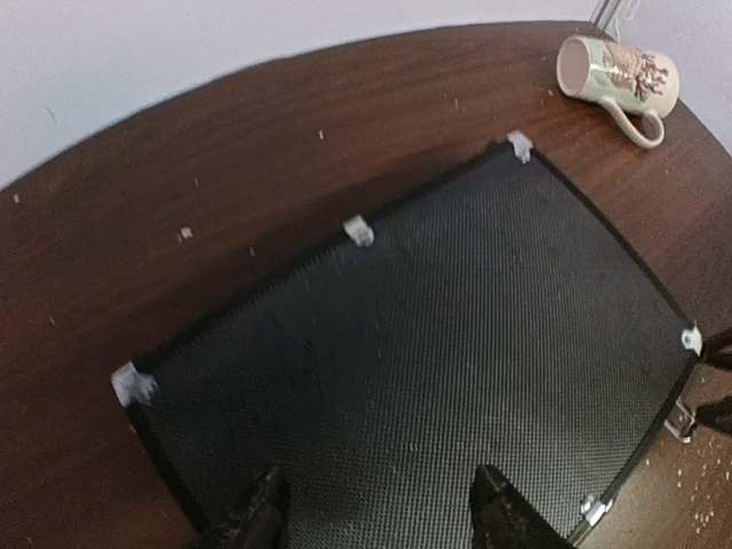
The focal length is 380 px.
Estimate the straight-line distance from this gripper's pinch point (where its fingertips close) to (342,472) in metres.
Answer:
0.07

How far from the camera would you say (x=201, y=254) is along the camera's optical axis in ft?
0.83

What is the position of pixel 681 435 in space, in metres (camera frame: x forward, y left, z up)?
(0.231, -0.251, -0.123)

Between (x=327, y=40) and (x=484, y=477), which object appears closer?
(x=484, y=477)

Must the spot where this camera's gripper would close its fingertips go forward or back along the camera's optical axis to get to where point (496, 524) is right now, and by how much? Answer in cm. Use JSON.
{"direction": "back", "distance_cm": 2.2}

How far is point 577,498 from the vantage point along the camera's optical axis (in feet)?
0.50

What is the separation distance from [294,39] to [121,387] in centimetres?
37.3

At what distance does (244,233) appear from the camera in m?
0.26

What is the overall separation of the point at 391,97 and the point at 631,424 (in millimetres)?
333

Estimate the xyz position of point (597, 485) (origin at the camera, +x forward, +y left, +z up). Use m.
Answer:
(0.156, -0.113, -0.102)

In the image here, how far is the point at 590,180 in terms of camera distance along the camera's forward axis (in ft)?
1.08

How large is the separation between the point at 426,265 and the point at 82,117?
359 millimetres

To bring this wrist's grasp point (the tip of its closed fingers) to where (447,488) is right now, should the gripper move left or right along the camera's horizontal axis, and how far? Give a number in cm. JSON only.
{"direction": "right", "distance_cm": 3.1}

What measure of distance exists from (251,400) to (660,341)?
0.774 ft

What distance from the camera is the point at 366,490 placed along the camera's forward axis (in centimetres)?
14.9

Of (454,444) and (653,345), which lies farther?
(653,345)

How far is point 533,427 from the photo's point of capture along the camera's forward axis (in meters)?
0.17

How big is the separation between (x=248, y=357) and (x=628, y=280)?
0.739 ft

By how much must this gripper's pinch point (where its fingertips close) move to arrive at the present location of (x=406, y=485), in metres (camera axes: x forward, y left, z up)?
(0.058, -0.012, -0.034)

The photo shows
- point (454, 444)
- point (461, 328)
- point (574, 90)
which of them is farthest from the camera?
point (574, 90)

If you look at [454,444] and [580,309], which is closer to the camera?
[454,444]

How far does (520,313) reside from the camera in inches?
7.53

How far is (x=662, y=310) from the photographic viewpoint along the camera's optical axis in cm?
20.3

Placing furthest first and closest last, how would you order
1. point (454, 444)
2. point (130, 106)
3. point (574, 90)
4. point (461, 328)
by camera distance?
1. point (574, 90)
2. point (130, 106)
3. point (461, 328)
4. point (454, 444)

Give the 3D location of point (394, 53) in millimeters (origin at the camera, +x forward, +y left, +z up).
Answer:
(377, -21, 260)

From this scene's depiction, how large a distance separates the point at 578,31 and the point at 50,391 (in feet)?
2.67

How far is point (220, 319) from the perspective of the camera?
0.17m
